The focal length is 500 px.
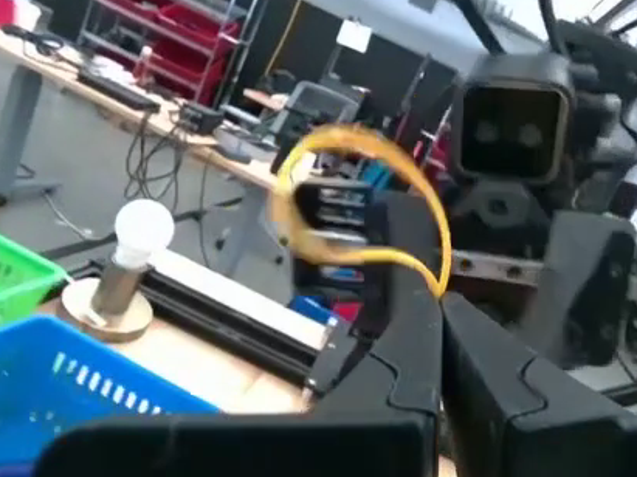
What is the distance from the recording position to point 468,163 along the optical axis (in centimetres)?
20.7

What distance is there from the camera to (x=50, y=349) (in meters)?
0.271

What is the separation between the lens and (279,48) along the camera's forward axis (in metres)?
4.661

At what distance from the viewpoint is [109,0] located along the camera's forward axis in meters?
4.617

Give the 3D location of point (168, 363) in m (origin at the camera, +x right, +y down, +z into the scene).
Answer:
(-0.164, 0.139, 0.592)

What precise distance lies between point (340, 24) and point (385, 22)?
1.344 feet

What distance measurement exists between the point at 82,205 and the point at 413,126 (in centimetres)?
253.7

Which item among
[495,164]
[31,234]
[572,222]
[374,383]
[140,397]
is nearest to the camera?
[374,383]

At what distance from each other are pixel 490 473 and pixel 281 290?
2762mm

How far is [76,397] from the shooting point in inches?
10.58

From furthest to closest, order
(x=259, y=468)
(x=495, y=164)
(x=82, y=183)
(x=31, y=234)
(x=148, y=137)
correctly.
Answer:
1. (x=82, y=183)
2. (x=31, y=234)
3. (x=148, y=137)
4. (x=495, y=164)
5. (x=259, y=468)

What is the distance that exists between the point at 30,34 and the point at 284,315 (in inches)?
84.22

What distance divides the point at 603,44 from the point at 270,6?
15.953 ft

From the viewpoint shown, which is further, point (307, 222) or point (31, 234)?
point (31, 234)

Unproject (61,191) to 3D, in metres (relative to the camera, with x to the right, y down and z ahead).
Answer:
(-1.350, -0.254, 2.887)

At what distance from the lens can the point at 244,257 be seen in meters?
2.973

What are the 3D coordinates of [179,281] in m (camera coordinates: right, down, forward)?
(-0.190, 0.059, 0.736)

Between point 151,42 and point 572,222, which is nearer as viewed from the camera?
point 572,222

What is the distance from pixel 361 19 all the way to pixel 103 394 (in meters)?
4.782

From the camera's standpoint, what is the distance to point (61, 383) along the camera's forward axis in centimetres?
27.1

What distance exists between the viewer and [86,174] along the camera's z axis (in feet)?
10.552

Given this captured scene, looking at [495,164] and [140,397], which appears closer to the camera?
[495,164]

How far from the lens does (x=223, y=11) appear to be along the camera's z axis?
4643mm
